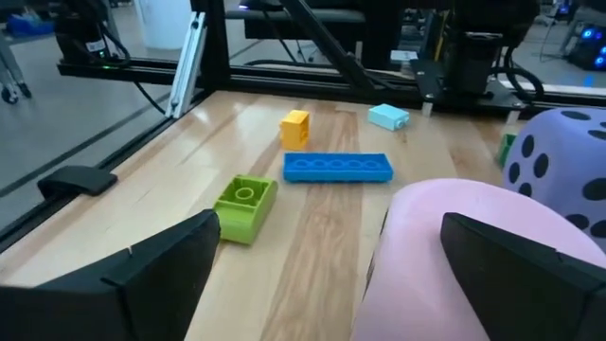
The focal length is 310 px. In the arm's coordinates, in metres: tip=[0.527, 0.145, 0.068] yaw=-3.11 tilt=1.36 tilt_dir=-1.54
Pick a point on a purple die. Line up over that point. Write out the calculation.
Purple die: at (560, 166)
Where the gripper would land: below the image
Error right in the image ≈ 0.154 m
Error up in the image ≈ 0.087 m
Image right, in the arm's axes = (cos(yaw), sin(yaw)) = (cos(-3.11), sin(-3.11)) = (-1.000, -0.032)
Image up, in the arm's axes = (-sin(yaw), cos(yaw)) = (0.032, -1.000)
Move = error right × image right + error up × image up = 0.154 × (-1.000, -0.032) + 0.087 × (0.032, -1.000) = (-0.151, -0.092) m
New position = tip + move = (0.527, 0.145) + (-0.151, -0.092) = (0.376, 0.053) m
Distance to move = √((-0.151)² + (-0.092)²) = 0.177 m
Lined up already (within 0.02 m)? 0.177 ≥ 0.02, so no
